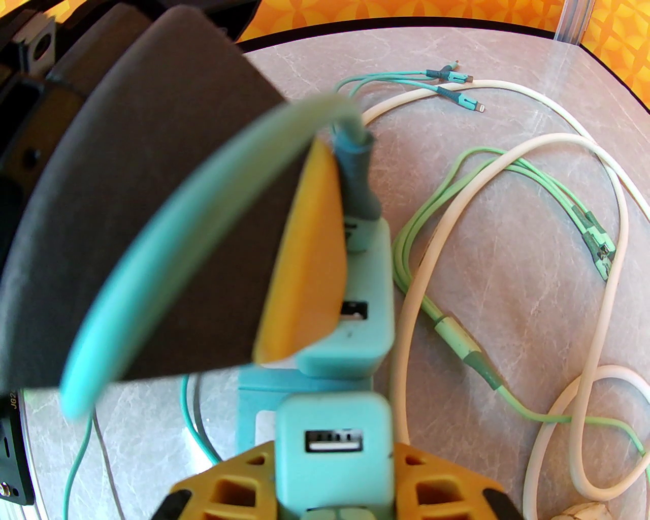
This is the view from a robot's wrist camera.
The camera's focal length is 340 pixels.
How far is the spot at pixel 333,312 from me, looking through this camera? Answer: Roughly 76 millimeters.
How far is the spot at pixel 546,436 from me, looking through this camera? Answer: Roughly 126 millimeters.
How far is the spot at pixel 264,186 from me, looking through this camera? Answer: Roughly 48 millimeters.
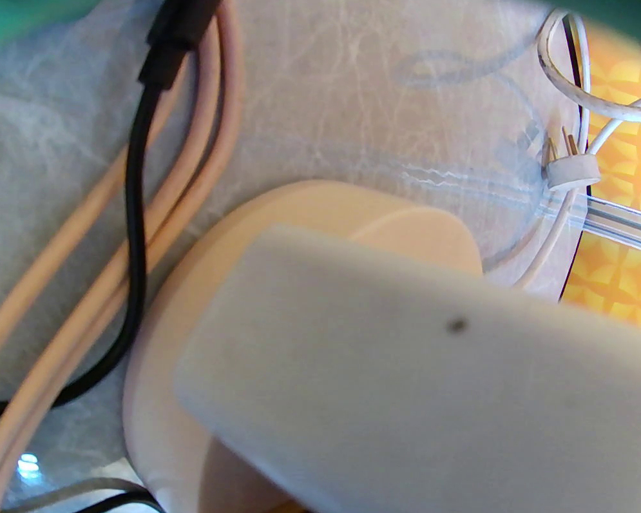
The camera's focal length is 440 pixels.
How far is the spot at pixel 247,125 from me, looking through this camera? Answer: Roughly 83 millimeters.
How far is the spot at pixel 104,191 from me, looking through this camera? Answer: Roughly 62 millimeters.
How far is the spot at pixel 229,66 from me, looking through this camera? Answer: Roughly 73 millimeters.
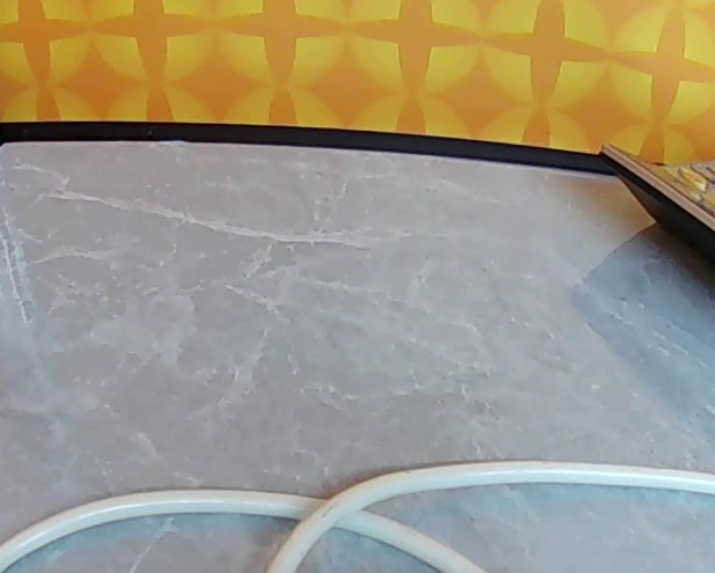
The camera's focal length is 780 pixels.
How far is the spot at pixel 268,390 from me, looking through this camera? Answer: Roughly 276 millimeters.
How far is the spot at pixel 174,155 from me, looking through this camera? Answer: Roughly 415 millimeters.
How far is the spot at pixel 166,330 from me, looking through this camera? Answer: Roughly 299 millimeters.
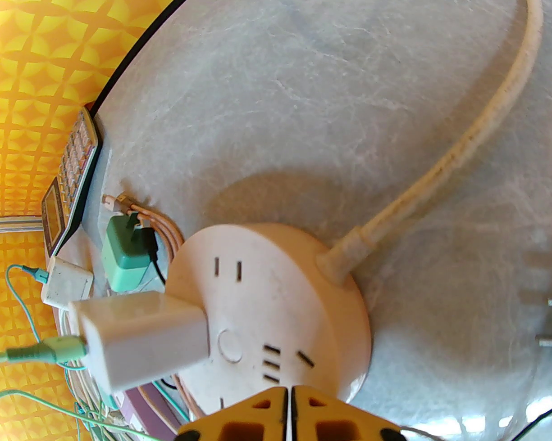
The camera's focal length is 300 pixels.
How far is the spot at pixel 181,298 from me, looking through this camera? Answer: Roughly 136 millimeters.
How far is the spot at pixel 353,56 from me, looking through this camera? Answer: Roughly 116 millimeters.
How far is the spot at pixel 516,210 from me, looking through this camera? Answer: Roughly 78 millimeters.
